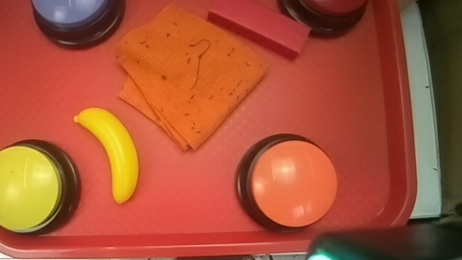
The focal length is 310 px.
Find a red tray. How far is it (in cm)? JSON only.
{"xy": [182, 215], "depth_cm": 28.1}
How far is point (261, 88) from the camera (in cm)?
28.7
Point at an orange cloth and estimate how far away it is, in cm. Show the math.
Location: (191, 74)
Endpoints: (134, 29), (232, 111)
Size in pixels = √((232 − 134)² + (111 − 29)²) = 128 px
Physical size ≈ 10.9 cm
Depth = focal length × physical size / size in pixels = 310 × 10.9 / 128 = 26.4 cm
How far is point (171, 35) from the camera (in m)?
0.266
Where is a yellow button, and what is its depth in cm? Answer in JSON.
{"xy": [22, 186], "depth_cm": 24.5}
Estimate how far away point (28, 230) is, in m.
0.257
